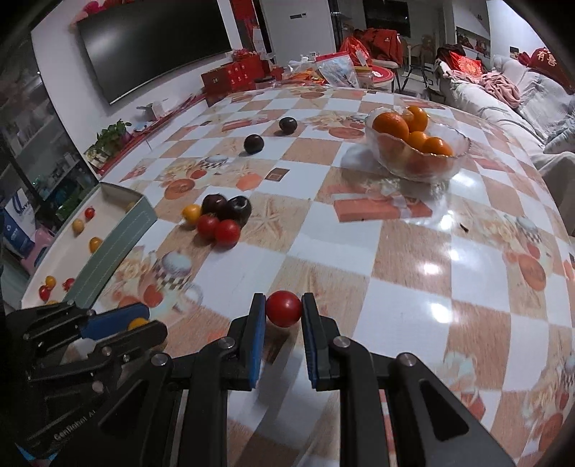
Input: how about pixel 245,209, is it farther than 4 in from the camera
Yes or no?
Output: Yes.
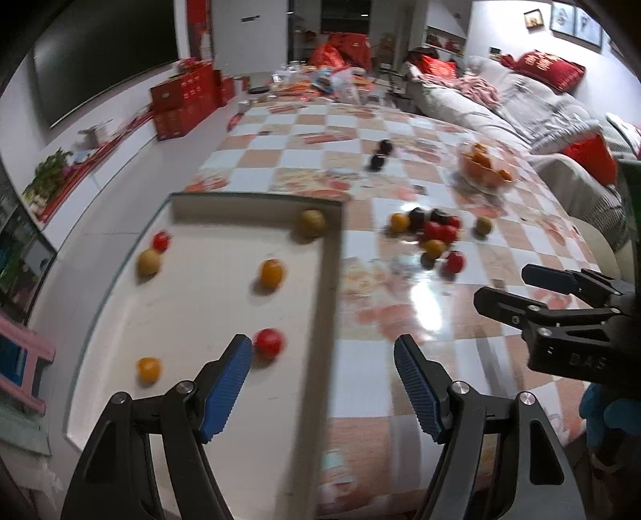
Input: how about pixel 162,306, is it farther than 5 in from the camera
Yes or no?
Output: Yes.
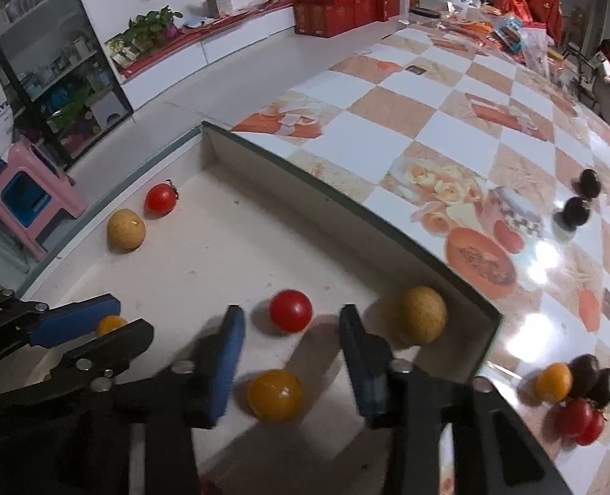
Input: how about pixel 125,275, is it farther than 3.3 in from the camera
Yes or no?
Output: Yes.
